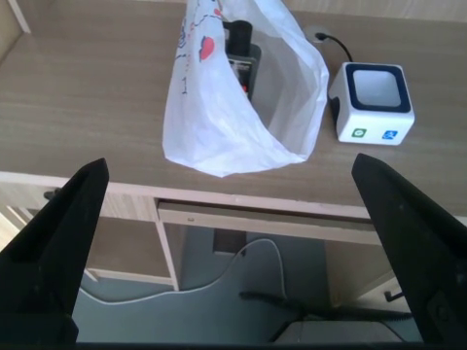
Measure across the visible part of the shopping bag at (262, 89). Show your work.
Actual size ≈ 20.7 cm
Endpoints: (170, 80), (326, 96)
Apparent size = √((326 - 170)² + (96 - 80)²) = 157 px
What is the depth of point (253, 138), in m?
0.341
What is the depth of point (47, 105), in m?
0.517
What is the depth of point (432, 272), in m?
0.086
